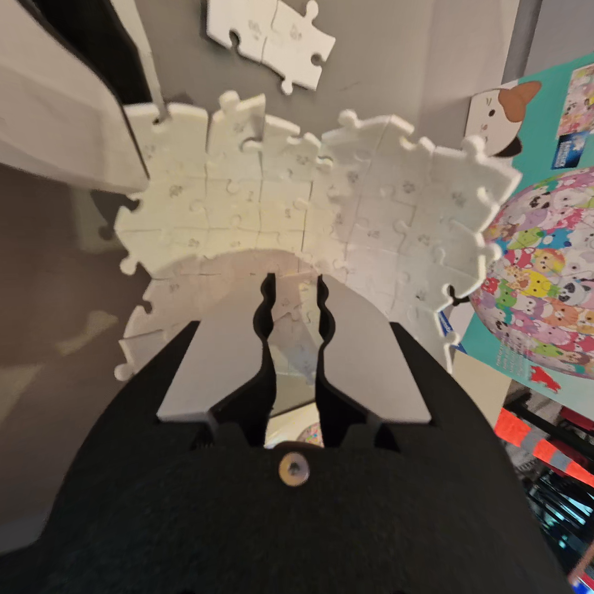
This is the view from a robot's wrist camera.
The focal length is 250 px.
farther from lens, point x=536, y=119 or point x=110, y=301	Point x=536, y=119
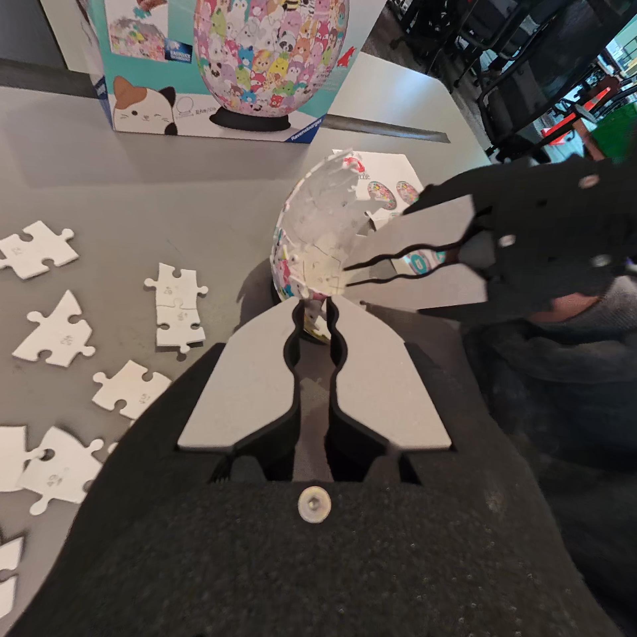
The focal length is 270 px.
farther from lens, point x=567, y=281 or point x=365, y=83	Point x=365, y=83
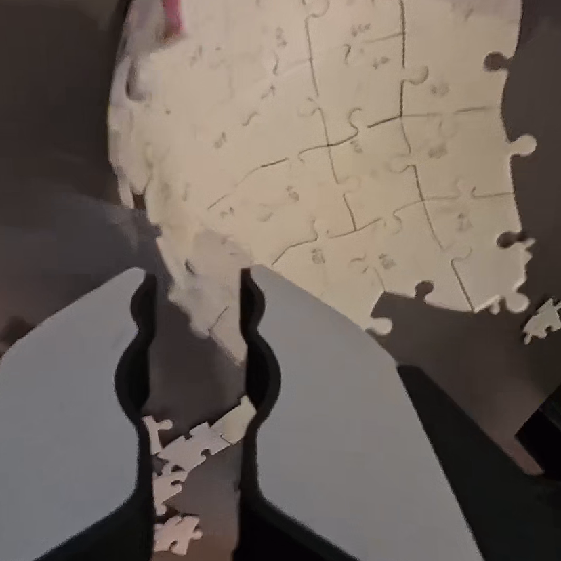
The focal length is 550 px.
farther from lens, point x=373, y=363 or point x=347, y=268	Point x=347, y=268
